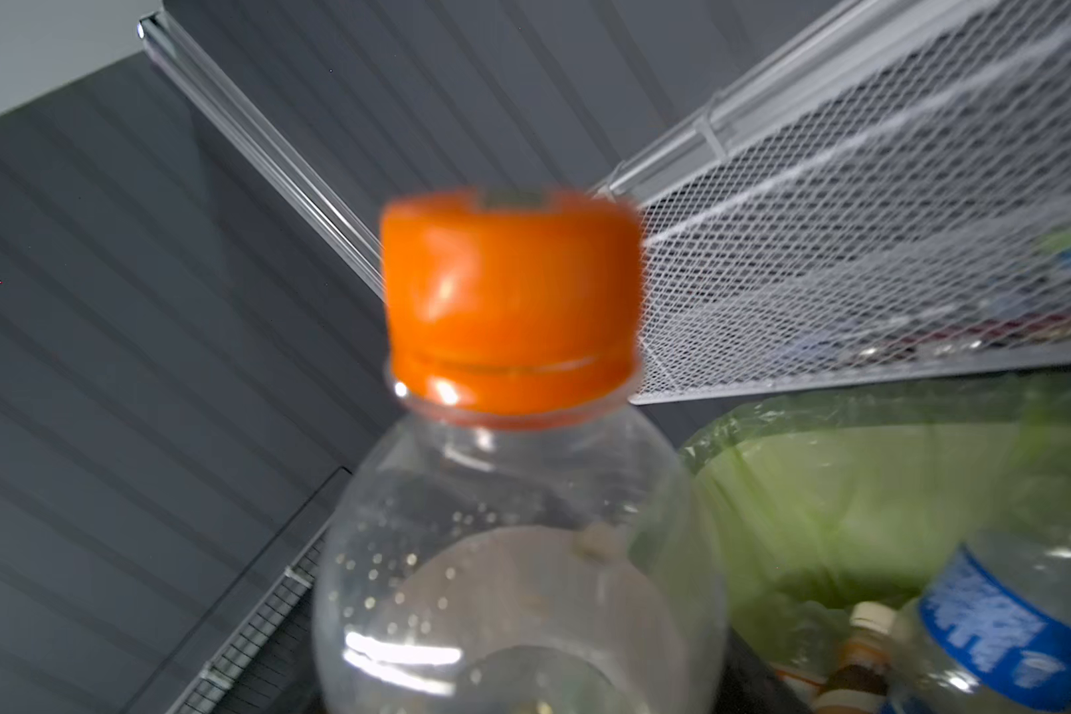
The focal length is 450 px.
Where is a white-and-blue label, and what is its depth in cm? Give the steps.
Location: (1029, 655)
Edge pixels: (986, 684), (1033, 607)
Span in pixels = sqrt((1033 - 986)**2 + (684 - 607)**2) = 90 px
Actual span ~ 4.1 cm
Depth = focal length * actual span / span in pixels = 450 * 4.1 / 90 = 20.5 cm
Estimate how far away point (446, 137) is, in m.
0.436
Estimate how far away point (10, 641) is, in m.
0.453
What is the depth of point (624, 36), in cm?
28.5
